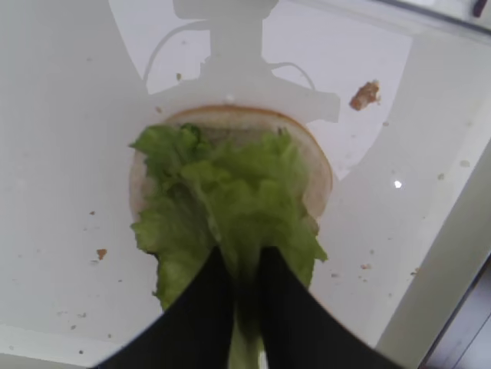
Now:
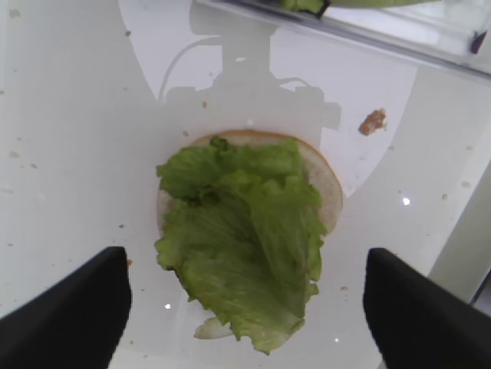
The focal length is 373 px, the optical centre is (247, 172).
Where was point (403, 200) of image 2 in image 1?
[394, 182]
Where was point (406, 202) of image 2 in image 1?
[398, 185]
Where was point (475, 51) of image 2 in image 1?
[477, 15]
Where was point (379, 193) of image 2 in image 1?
[371, 173]
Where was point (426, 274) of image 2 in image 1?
[421, 259]
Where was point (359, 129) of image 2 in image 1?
[350, 103]
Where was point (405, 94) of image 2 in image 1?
[401, 64]
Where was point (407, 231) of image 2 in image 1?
[401, 213]
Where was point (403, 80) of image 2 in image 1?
[398, 48]
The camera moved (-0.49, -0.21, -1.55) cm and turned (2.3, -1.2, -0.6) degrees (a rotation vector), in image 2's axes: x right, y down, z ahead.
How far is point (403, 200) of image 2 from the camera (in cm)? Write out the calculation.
In image 1: (394, 182)
Lens distortion: small
Without the rotation = (394, 182) rotated by (-2.3, 1.2, 0.6) degrees = (403, 199)
Parallax in y = 199 - 200 = -1 px, too small to triangulate
Depth ≈ 19.1 cm
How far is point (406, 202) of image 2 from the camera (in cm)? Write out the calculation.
In image 1: (398, 185)
Lens distortion: small
Without the rotation = (398, 185) rotated by (-2.3, 1.2, 0.6) degrees = (407, 202)
Parallax in x = 407 - 406 = 1 px, too small to triangulate
Depth ≈ 19.1 cm
